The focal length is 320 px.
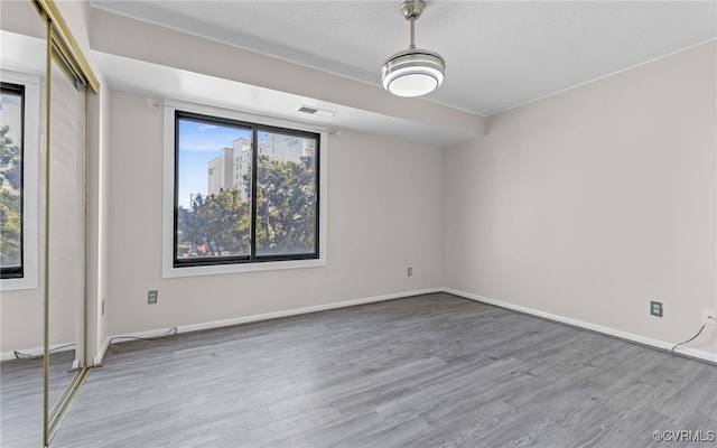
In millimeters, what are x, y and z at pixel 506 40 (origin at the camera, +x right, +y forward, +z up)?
(1248, 2723, 1540)

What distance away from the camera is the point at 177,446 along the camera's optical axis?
63.7 inches

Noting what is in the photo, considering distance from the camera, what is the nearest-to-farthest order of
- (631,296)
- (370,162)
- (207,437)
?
(207,437) → (631,296) → (370,162)

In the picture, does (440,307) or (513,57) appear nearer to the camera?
(513,57)

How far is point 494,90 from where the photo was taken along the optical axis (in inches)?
146

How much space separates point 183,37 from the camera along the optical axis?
2600mm

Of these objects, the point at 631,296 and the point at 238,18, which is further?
the point at 631,296

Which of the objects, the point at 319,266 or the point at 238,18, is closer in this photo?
the point at 238,18

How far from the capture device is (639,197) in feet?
10.2

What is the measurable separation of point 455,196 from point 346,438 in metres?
4.01

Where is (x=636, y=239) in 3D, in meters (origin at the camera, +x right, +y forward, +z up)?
(2.67, 3.11, -0.15)

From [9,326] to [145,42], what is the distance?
2.10 metres

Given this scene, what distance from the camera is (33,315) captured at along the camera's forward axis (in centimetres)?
159

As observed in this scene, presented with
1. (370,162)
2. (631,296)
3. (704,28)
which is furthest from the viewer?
(370,162)

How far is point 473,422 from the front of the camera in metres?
1.83

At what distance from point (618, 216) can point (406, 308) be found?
98.3 inches

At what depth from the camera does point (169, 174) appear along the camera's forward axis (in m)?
3.18

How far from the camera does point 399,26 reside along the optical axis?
8.31 feet

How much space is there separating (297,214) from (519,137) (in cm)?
300

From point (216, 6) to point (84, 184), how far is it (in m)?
1.62

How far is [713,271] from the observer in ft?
8.76

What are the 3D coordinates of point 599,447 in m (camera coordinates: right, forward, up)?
(1.22, 1.63, -1.13)

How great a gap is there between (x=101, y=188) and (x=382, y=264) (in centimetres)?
325
